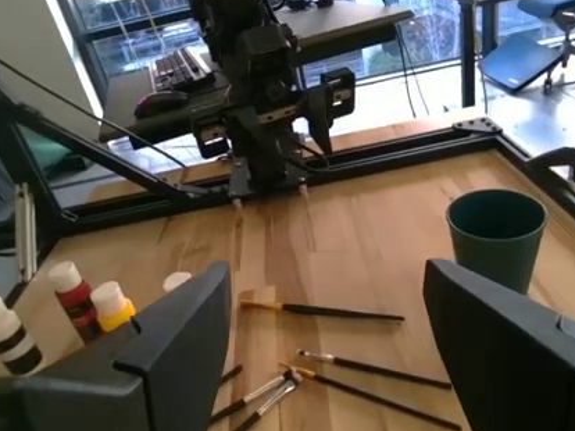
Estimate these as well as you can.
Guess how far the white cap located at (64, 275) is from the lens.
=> 46 centimetres
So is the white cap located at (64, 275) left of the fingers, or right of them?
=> left
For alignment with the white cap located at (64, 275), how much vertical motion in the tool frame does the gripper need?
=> 18 centimetres down
